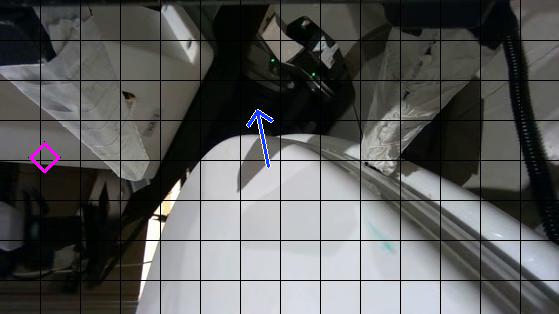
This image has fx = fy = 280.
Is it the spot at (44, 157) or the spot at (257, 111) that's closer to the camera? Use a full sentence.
In the depth comparison of the spot at (44, 157) and the spot at (257, 111), the closer one is the spot at (44, 157).
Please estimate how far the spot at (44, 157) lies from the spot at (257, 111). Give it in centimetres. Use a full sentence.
In the real scene, the spot at (44, 157) and the spot at (257, 111) are separated by 24.6 centimeters, point to point.
